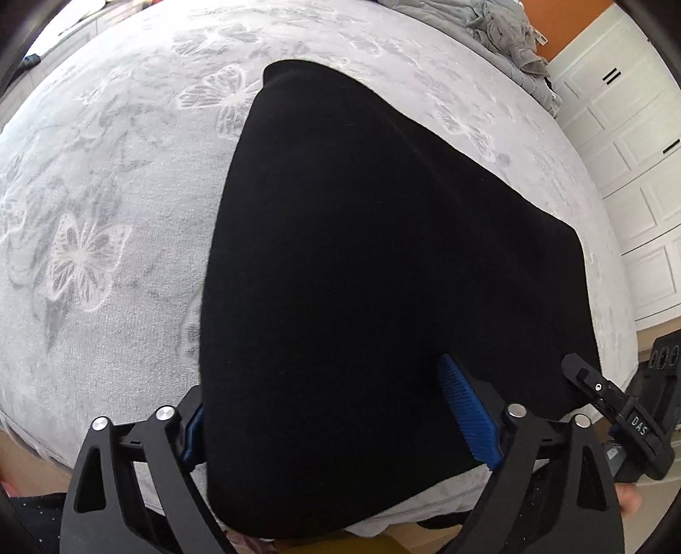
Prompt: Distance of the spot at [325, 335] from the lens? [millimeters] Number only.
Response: 94

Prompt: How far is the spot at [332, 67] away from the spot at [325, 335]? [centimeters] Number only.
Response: 28.3

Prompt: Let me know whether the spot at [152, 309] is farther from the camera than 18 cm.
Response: nope

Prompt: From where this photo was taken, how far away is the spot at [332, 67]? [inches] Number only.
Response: 8.5

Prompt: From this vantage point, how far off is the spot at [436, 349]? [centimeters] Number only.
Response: 12.2

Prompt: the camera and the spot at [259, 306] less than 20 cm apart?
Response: yep

